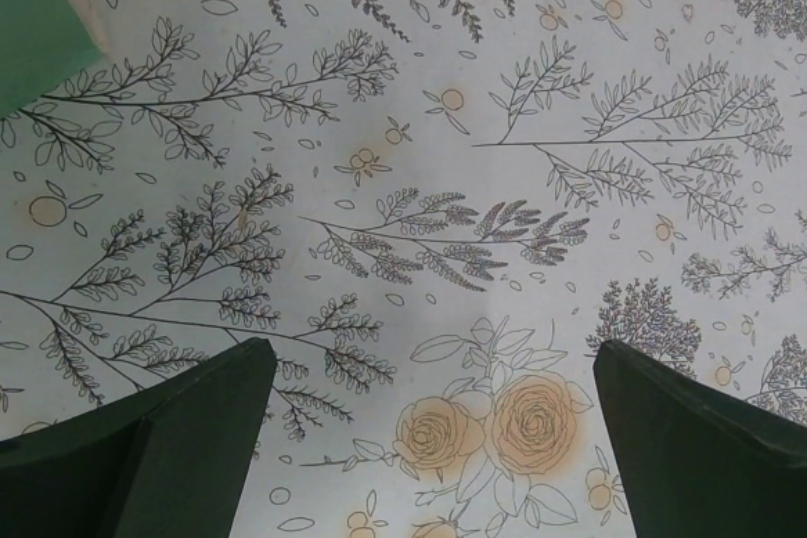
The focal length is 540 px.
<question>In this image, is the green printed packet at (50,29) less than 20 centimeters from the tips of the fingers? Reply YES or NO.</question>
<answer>YES.</answer>
